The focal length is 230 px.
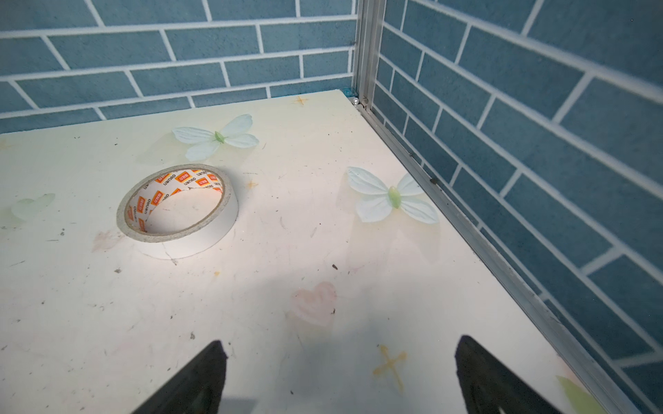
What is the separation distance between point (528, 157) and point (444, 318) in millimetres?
170

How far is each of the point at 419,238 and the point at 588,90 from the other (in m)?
0.164

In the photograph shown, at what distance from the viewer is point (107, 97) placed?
34.3cm

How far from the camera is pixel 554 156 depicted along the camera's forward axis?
0.682 ft

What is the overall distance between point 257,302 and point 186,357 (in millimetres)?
55

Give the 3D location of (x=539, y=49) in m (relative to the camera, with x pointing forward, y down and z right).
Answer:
(0.199, -0.134, 0.172)

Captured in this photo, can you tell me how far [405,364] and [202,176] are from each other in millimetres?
249

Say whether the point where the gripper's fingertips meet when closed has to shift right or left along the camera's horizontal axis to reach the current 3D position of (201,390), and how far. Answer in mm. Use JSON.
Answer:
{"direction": "left", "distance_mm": 44}

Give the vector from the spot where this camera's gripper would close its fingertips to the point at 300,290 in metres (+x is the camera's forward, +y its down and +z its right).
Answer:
(0.098, 0.007, -0.029)

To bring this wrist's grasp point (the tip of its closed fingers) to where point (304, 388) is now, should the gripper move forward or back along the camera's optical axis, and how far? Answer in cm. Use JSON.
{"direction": "forward", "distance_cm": 5.7}

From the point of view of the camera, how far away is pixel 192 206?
24.1 centimetres

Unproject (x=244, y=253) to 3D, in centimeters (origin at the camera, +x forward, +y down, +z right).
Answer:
(21.1, 3.1, -8.4)

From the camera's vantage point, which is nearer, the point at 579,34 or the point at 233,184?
the point at 579,34

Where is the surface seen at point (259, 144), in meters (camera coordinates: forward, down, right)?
(0.313, -0.091, -0.105)

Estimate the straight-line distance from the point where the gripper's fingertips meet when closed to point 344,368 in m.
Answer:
0.081

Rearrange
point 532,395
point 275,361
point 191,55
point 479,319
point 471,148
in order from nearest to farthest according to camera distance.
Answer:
point 532,395
point 275,361
point 479,319
point 471,148
point 191,55

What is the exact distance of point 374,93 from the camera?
0.438 meters

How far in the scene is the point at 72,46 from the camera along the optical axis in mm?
296

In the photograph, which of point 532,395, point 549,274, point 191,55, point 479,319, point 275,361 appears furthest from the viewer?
point 191,55

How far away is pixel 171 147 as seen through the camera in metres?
0.300

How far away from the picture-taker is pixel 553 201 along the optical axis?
0.713 ft

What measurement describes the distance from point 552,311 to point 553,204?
106mm

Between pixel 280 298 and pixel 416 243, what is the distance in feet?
0.444

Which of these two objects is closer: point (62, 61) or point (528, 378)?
point (528, 378)

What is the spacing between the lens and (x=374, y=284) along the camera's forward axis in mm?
199

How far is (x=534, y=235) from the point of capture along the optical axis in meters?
0.239

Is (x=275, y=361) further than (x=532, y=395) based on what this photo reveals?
Yes
